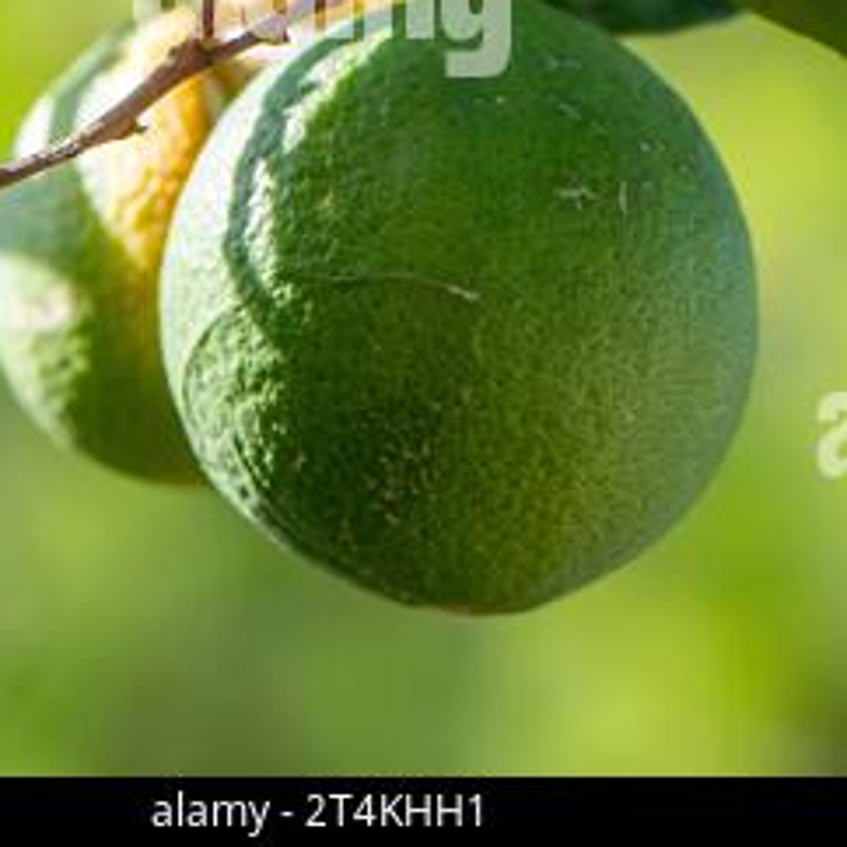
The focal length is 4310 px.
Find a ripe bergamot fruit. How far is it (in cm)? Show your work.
Position in the image: (463, 309)
Edges: (169, 253), (750, 365)
Span in pixels = sqrt((750 - 169)**2 + (365 - 253)**2) = 592 px
Actual span ~ 7.3 cm
Distance = focal length * actual span / span in pixels = 4310 * 7.3 / 592 = 53.1 cm
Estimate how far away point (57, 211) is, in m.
0.60
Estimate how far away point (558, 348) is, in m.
0.53
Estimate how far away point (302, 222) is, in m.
0.53
